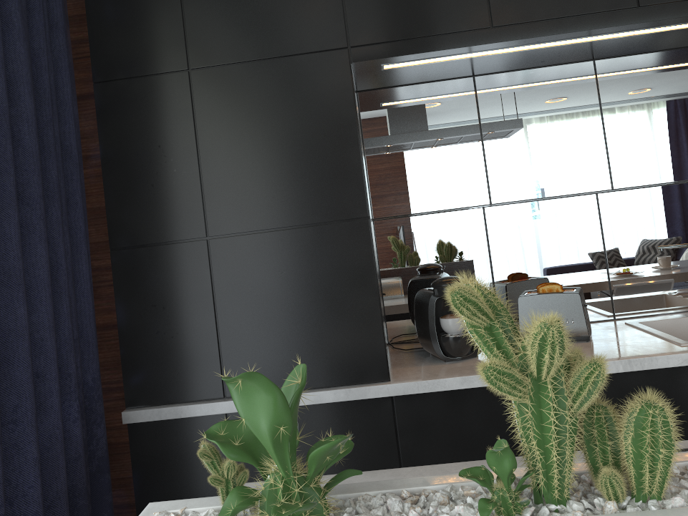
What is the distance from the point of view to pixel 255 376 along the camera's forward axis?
69cm

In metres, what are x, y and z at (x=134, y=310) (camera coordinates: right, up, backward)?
(-0.74, -0.18, -2.24)

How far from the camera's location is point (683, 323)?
266 centimetres

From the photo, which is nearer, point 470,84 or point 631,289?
point 470,84

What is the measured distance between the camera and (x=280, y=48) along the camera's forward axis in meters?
2.17

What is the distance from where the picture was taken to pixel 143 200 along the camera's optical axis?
7.29ft

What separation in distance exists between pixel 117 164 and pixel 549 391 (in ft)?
6.19

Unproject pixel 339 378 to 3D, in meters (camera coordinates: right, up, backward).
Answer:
(-0.02, -0.41, -2.21)

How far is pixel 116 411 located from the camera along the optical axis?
89.5 inches

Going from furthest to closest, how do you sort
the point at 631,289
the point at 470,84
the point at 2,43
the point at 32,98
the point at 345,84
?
the point at 631,289 → the point at 470,84 → the point at 345,84 → the point at 32,98 → the point at 2,43

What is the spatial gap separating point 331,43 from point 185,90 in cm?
54

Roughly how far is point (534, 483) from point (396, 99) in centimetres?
210

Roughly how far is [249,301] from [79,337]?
574 mm

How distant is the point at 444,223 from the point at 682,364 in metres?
1.09

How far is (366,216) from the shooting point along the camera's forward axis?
7.15 ft

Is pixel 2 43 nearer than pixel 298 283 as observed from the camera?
Yes

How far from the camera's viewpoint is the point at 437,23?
213 cm

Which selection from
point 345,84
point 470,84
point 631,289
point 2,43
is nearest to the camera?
point 2,43

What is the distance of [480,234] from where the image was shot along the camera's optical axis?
2827 mm

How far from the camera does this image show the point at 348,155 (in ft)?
7.13

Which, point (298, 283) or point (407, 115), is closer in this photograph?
point (298, 283)

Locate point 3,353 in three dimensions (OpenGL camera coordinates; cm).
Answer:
(-90, -25, -170)

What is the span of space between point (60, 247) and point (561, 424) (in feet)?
5.48
